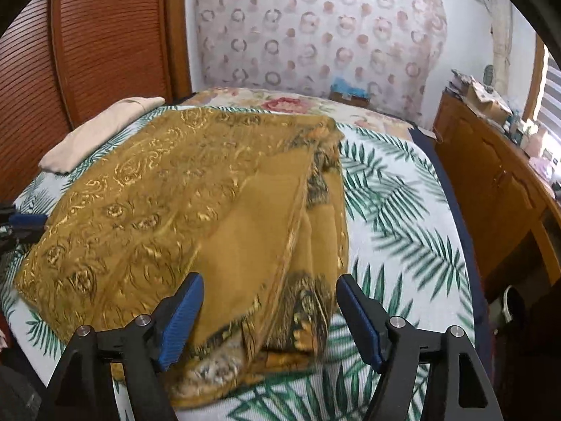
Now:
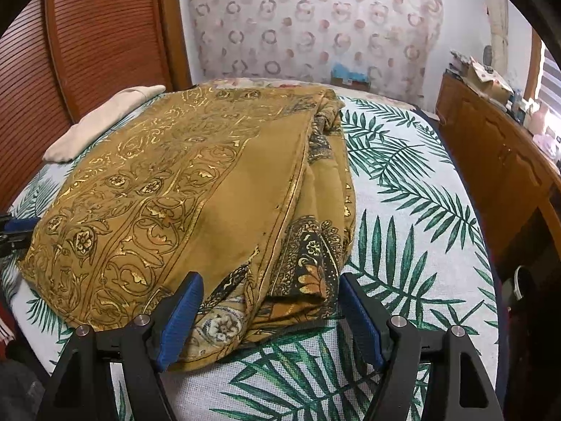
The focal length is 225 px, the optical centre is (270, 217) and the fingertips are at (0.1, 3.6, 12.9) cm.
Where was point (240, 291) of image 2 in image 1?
[238, 339]
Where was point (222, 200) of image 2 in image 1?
[220, 245]
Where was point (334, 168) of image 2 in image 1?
[331, 217]
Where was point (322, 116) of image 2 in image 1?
[322, 153]
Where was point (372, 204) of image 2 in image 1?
[365, 251]
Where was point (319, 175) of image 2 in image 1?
[316, 224]
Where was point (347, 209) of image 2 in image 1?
[340, 260]
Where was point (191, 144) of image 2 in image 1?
[189, 178]
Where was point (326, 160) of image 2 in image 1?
[324, 207]
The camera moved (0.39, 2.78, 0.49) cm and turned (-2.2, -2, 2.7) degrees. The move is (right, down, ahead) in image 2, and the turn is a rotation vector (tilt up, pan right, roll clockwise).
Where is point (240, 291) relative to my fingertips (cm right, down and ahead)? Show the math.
Match in image 1: (238, 339)
Lens distortion: too large to triangulate
Depth ≈ 10.6 cm
Right of the camera ≈ -1.5 cm
Down from the camera ≈ 3.7 cm
Offset = (right, down, depth) - fingertips = (-1.5, 3.7, 10.6) - (0.1, 3.6, 12.9) = (-1.6, 0.1, -2.3) cm
If I closed now, would that point be between the fingertips? yes
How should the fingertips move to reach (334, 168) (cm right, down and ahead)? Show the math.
Match in image 1: (331, 217)
Lens distortion: small
Corrected for the turn = (331, 217) rotated by (2.2, 2, -2.7) degrees = (339, 205)
Disparity in y = 205 - 168 = 37 px
Pixels from centre = 205 - 217 = -12 px
Depth = (focal length * move down - pixels from centre * move ahead) / disparity = (225 * 2.78 - (-12) * 0.49) / 37 = (625.5 - (-5.88)) / 37 = 631.38 / 37 = 17.1 cm
Right of the camera ≈ 5.1 cm
Down from the camera ≈ -3.9 cm
Offset = (right, down, depth) - fingertips = (5.1, -3.9, 17.1) - (0.1, 3.6, 12.9) = (5.0, -7.5, 4.2) cm
If I closed now, would that point be between the fingertips? no
